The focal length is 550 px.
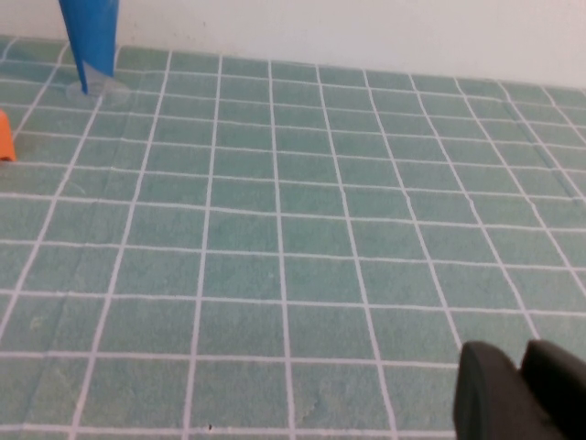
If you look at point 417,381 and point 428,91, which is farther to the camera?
point 428,91

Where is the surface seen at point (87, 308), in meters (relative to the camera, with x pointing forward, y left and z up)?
(0.284, 0.101, -0.042)

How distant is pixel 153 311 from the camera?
288mm

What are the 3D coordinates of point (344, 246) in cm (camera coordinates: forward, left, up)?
(34.5, -3.7, -1.2)

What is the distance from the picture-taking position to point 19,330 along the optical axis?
0.27m

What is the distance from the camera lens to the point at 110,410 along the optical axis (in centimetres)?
24.6

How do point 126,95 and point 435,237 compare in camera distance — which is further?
point 126,95

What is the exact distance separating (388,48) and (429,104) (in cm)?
6.9

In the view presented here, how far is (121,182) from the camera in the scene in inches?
14.22

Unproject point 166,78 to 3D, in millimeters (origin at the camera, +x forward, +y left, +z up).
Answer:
(469, 101, 126)

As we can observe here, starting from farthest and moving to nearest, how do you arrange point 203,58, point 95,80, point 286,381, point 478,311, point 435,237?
point 203,58 → point 95,80 → point 435,237 → point 478,311 → point 286,381

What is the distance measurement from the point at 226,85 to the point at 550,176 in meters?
0.27

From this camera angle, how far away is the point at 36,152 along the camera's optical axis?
37.2cm

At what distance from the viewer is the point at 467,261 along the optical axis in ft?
1.15

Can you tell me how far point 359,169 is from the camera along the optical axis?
409mm

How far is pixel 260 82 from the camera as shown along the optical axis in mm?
486

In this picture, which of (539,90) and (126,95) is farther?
(539,90)

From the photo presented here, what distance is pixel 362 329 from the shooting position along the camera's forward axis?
29.8 cm

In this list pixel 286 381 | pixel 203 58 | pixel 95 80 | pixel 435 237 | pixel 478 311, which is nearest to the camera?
pixel 286 381

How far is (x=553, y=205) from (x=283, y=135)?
0.674 feet

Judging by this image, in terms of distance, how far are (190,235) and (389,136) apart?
198mm

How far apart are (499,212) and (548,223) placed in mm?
34

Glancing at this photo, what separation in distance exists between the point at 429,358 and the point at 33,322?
7.90 inches
